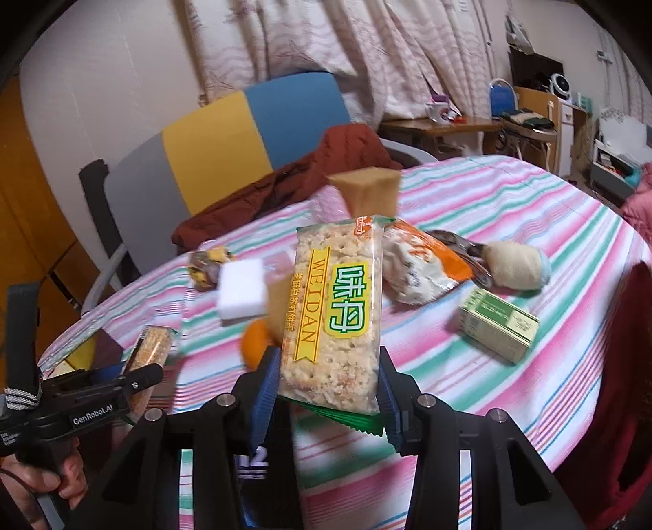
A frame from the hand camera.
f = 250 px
Checking pixel 118,246 against pixel 432,251, the farther from the camera turns out to be pixel 118,246.
Looking at pixel 475,129 and pixel 316,184, the camera sits closer to pixel 316,184.
The depth of pixel 145,194 is 804 millimetres.
Between pixel 285,98 and pixel 287,484, the nearer to the camera turns out to be pixel 287,484.
